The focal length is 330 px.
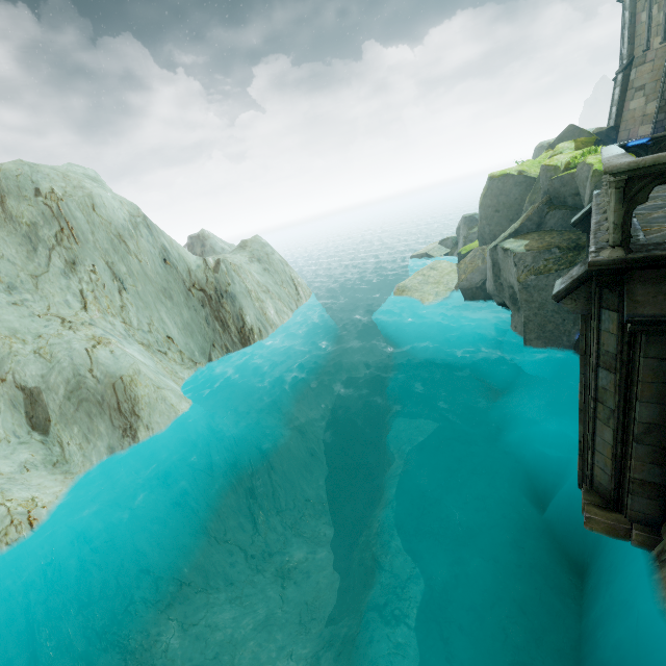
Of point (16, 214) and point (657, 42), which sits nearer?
point (16, 214)

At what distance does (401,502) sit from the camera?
42.9ft

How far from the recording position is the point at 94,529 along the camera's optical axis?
1198cm

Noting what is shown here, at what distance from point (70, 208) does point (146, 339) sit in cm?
814

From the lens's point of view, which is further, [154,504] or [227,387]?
[227,387]

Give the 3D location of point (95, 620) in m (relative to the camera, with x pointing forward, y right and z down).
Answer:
(10.98, -7.84, 9.48)

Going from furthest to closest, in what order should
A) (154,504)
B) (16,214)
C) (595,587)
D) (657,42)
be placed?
(657,42) > (16,214) > (154,504) > (595,587)

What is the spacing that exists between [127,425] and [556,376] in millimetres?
18518

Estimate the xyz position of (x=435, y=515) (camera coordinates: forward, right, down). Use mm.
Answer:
(12195, 3754, 6688)

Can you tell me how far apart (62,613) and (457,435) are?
15.9 m

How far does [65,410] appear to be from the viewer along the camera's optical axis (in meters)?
14.1

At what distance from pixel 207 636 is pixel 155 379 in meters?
10.5

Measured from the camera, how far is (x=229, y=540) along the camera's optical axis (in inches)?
609

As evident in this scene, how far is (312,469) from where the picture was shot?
20562mm

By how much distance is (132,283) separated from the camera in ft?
64.4

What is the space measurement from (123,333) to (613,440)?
813 inches

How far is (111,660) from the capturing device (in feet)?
35.1

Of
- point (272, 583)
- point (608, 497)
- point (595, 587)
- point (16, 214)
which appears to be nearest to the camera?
point (608, 497)

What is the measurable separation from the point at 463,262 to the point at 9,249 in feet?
82.5

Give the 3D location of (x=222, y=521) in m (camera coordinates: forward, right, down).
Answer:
(15.75, -5.24, 8.93)

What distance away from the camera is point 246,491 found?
17.5m

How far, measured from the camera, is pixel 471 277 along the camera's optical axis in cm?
2002
